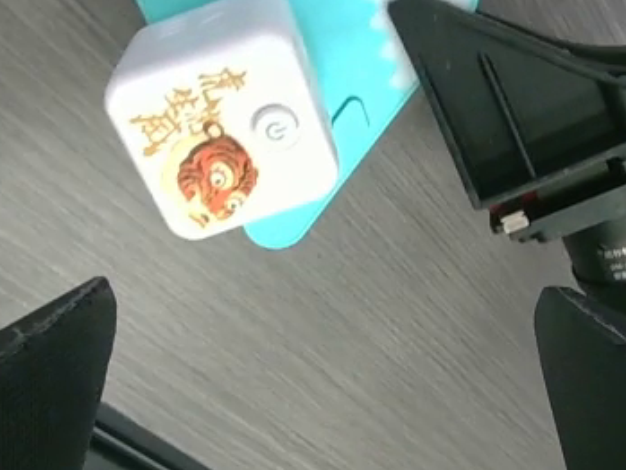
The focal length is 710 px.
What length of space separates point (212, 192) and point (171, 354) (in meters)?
0.14

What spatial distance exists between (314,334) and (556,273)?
0.15m

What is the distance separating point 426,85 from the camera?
0.25 metres

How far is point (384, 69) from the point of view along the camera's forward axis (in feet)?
0.84

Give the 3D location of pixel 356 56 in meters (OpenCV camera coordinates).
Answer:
(0.016, -0.065, 0.253)

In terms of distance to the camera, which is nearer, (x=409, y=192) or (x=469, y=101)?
(x=469, y=101)

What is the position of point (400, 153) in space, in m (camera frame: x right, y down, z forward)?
(0.042, -0.039, 0.334)

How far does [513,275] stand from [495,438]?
4.55 inches

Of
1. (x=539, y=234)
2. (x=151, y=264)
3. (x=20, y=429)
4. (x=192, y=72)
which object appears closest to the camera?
(x=20, y=429)

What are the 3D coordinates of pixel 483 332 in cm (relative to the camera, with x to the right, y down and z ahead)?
(9.8, 5.6, 40.1)

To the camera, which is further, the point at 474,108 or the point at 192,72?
the point at 474,108

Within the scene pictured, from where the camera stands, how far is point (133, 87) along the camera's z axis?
191 millimetres

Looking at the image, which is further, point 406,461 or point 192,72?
point 406,461

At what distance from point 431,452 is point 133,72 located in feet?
1.02

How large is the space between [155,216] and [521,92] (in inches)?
6.16

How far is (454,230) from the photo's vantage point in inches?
14.33

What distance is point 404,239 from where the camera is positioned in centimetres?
35.4

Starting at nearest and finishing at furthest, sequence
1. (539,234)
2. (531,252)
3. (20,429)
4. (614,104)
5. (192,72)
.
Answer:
1. (20,429)
2. (192,72)
3. (614,104)
4. (539,234)
5. (531,252)

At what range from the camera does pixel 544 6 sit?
0.33 metres

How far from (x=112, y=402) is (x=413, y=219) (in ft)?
0.55

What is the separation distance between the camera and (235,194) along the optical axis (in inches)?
8.13

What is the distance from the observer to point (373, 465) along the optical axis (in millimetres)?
407

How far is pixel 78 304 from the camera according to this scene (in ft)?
0.44
